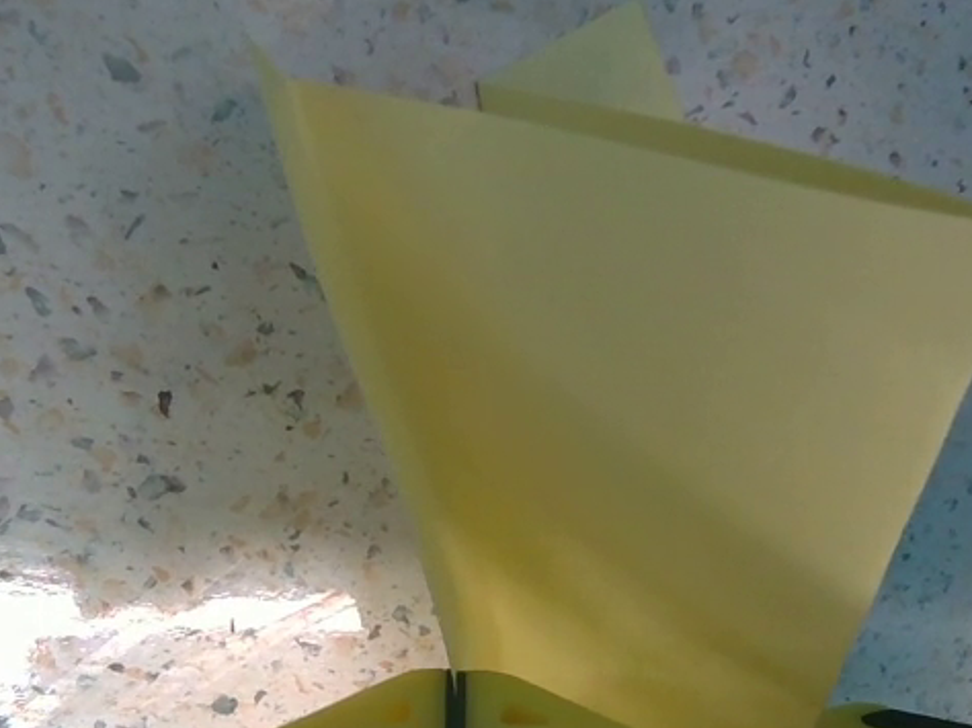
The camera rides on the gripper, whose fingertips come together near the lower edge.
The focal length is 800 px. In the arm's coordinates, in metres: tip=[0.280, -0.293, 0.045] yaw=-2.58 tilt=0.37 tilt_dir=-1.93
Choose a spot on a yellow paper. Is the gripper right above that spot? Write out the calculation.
Yellow paper: at (708, 318)
Going straight down, the gripper lands at: (394, 588)
Gap right in the image: about 0.039 m
Gap up in the image: about 0.043 m
Image right, in the arm's axes = (cos(yaw), sin(yaw)) = (cos(-2.58), sin(-2.58)) = (-0.846, -0.533)
Image up, in the arm's axes = (-sin(yaw), cos(yaw)) = (0.533, -0.846)
Move = gap right * image right + gap up * image up = 0.039 * (-0.846, -0.533) + 0.043 * (0.533, -0.846) = (-0.010, -0.057) m
New position = tip + move = (0.280, -0.293) + (-0.010, -0.057) = (0.270, -0.350) m
Distance to move = sqrt((-0.010)^2 + (-0.057)^2) = 0.058 m
Lined up (within 0.02 m)? 0.058 >= 0.02, so no
